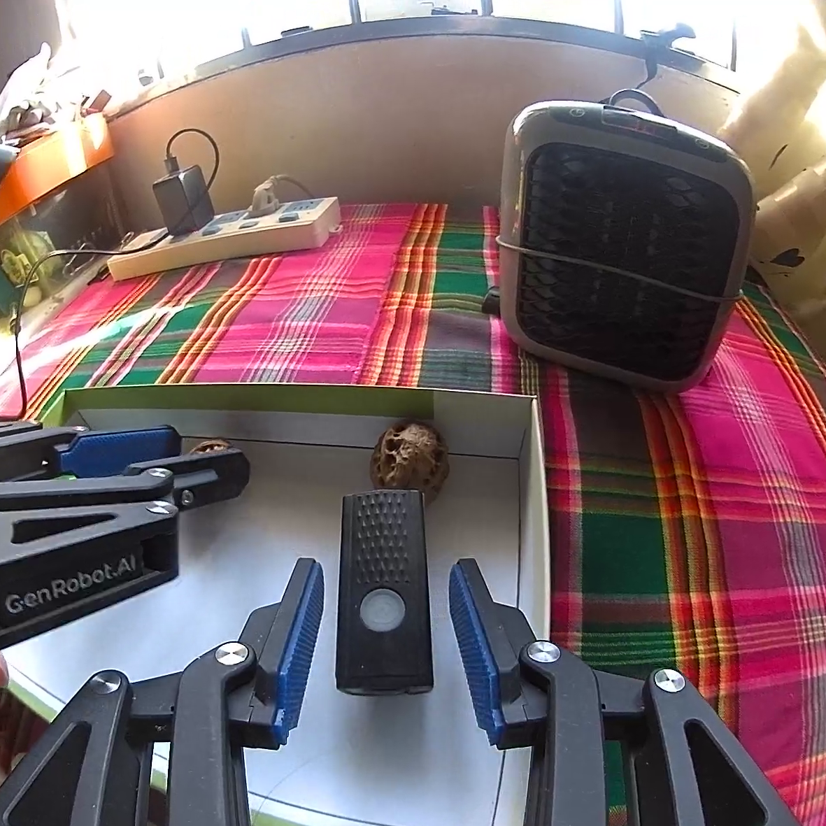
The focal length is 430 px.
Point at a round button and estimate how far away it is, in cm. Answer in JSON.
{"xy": [383, 607], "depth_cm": 11.9}
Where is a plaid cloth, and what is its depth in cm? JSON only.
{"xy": [729, 541], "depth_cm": 13.7}
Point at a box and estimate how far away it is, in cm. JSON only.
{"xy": [403, 778], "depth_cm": 10.5}
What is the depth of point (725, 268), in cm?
12.1
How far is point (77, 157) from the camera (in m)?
0.34
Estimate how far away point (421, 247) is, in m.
0.32
